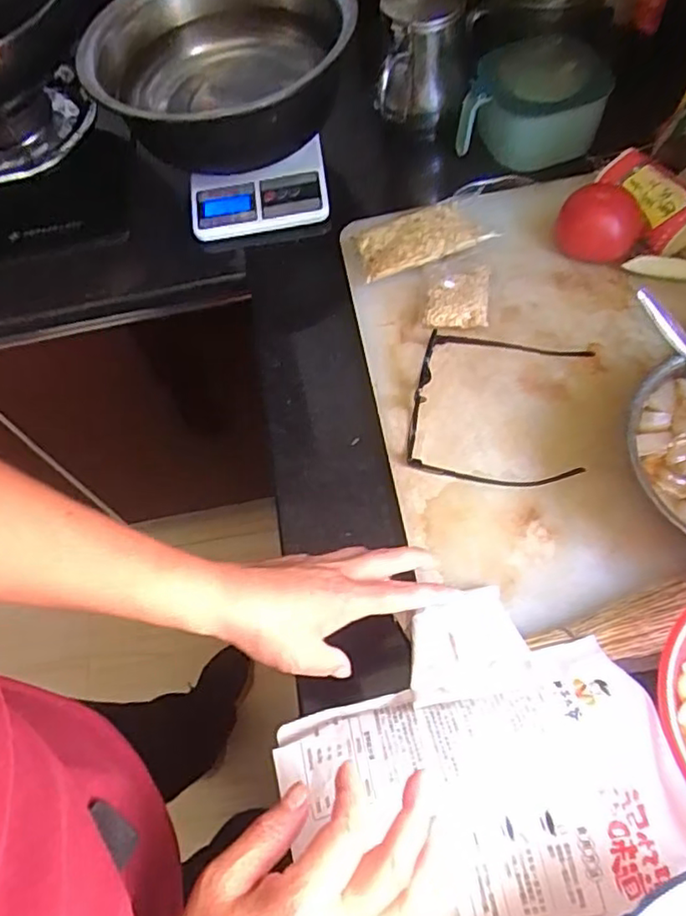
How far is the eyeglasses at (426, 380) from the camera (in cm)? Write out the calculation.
Endpoints: (405, 444), (585, 469)
Actual size ≈ 15.9 cm
Size in the image = √((585 − 405)² + (469 − 444)²) = 182 px
Focal length ≈ 640 px
Distance = focal length × actual size ÷ size in the image = 640 × 15.9 ÷ 182 = 55.9 cm
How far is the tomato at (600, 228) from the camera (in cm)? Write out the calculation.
Endpoints: (554, 227), (645, 226)
Actual size ≈ 8.8 cm
Size in the image = √((645 − 554)² + (227 − 226)²) = 91 px
Distance = focal length × actual size ÷ size in the image = 640 × 8.8 ÷ 91 = 61.9 cm
